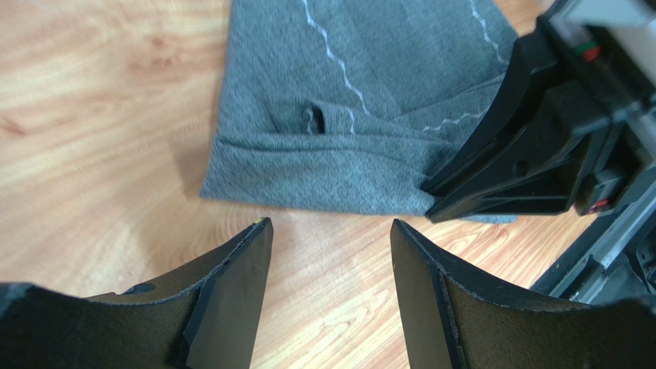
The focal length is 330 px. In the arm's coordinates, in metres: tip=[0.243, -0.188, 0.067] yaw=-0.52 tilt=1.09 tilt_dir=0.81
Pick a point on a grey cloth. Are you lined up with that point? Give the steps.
Grey cloth: at (363, 78)
Going straight down, the gripper lands at: (291, 232)
Gap right in the picture ≈ 0.045 m
Gap up in the picture ≈ 0.106 m
Picture right, in the arm's axes = (cos(yaw), sin(yaw)) = (cos(-0.52), sin(-0.52)) = (0.868, -0.497)
Picture up, in the arm's axes = (-sin(yaw), cos(yaw)) = (0.497, 0.868)
Move = gap right * picture right + gap up * picture up = 0.045 * (0.868, -0.497) + 0.106 * (0.497, 0.868) = (0.092, 0.070) m
New position = tip + move = (0.243, -0.188) + (0.092, 0.070) = (0.335, -0.118) m
Length of the move = sqrt(0.092^2 + 0.070^2) = 0.116 m
Lined up (within 0.02 m)? 0.116 >= 0.02, so no
